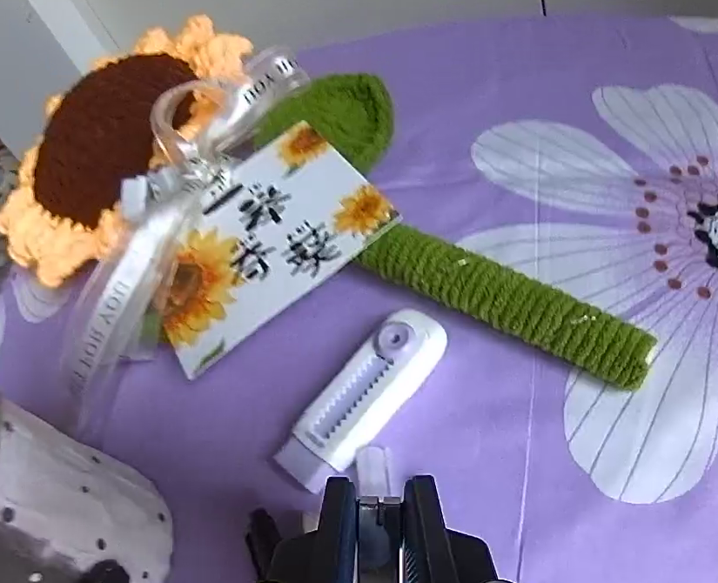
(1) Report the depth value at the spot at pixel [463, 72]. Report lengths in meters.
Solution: 0.312 m or so.
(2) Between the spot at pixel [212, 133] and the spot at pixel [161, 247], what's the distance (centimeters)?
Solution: Estimated: 7.4 cm.
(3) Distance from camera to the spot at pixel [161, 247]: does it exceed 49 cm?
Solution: No
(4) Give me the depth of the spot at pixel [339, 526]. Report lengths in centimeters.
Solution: Close to 9.6 cm.
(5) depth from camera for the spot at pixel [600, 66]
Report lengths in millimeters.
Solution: It's roughly 283 mm from the lens.
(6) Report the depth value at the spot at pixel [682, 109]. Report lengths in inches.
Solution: It's 9.6 in away.
